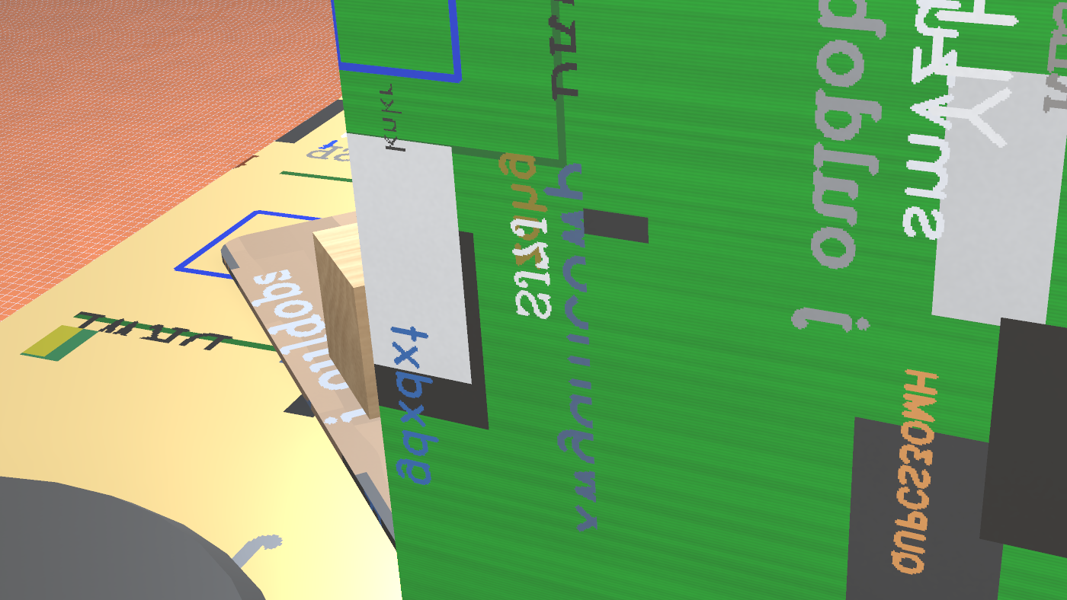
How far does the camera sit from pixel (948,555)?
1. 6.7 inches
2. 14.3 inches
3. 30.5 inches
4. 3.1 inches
1
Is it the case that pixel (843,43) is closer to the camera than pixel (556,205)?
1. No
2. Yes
2
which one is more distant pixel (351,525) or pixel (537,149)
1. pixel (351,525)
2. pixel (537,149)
1
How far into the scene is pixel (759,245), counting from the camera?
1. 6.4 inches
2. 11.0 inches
1
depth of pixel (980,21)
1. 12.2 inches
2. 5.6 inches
2
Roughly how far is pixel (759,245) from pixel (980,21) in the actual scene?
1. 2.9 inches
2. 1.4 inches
2
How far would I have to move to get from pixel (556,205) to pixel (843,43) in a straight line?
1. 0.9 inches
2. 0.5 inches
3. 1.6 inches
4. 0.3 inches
3
